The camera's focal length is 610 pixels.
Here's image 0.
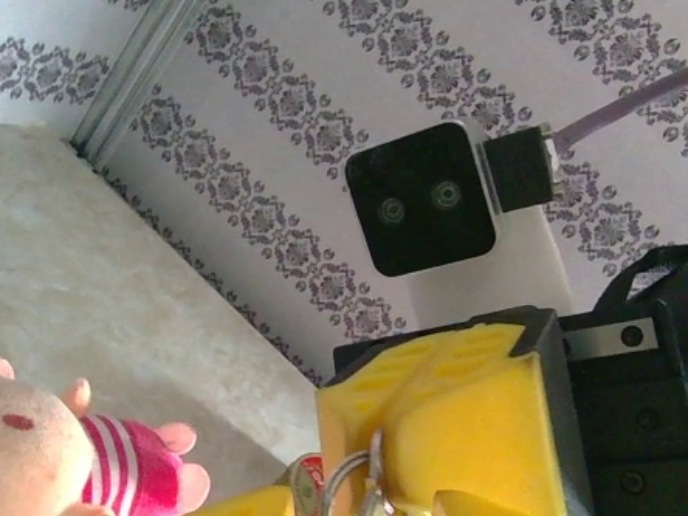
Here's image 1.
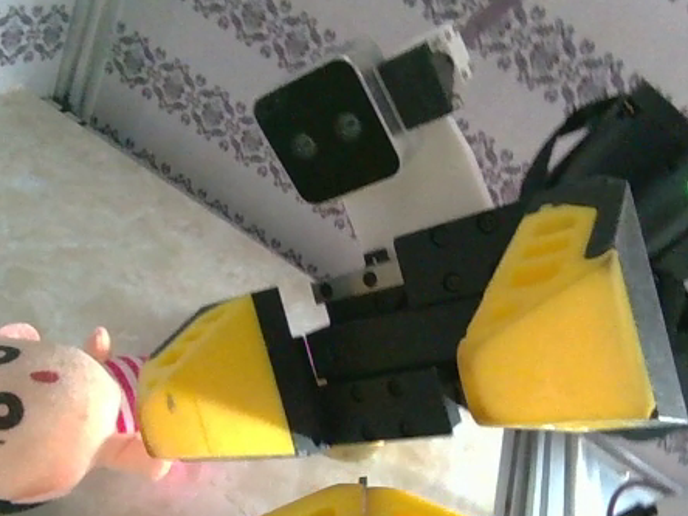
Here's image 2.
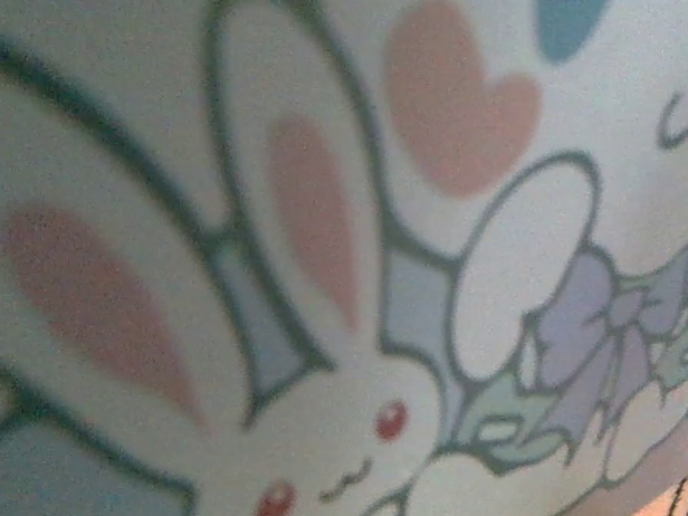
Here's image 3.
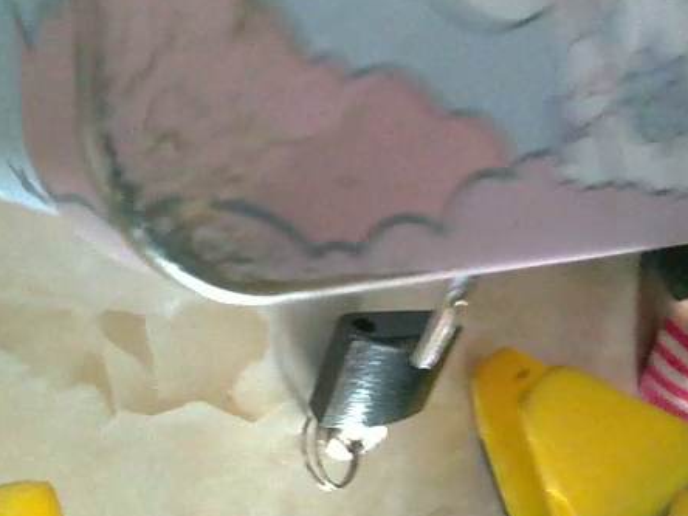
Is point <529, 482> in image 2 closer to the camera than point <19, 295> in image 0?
yes
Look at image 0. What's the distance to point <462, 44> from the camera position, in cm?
64.9 cm
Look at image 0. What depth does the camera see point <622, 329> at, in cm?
16.9 cm
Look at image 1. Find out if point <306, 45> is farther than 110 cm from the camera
no
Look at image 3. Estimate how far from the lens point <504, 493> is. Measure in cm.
18.6 cm
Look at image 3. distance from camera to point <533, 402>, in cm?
13.5 cm
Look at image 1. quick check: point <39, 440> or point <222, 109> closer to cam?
point <39, 440>
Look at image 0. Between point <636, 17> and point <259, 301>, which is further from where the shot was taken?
point <259, 301>
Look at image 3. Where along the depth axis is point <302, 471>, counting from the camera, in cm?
15.6 cm
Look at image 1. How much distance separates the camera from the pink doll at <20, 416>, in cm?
34.0 cm
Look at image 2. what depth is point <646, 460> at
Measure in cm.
7.0 cm
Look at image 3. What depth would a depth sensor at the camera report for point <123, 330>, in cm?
12.0 cm
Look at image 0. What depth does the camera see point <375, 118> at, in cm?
69.3 cm
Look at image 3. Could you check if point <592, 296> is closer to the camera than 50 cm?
yes
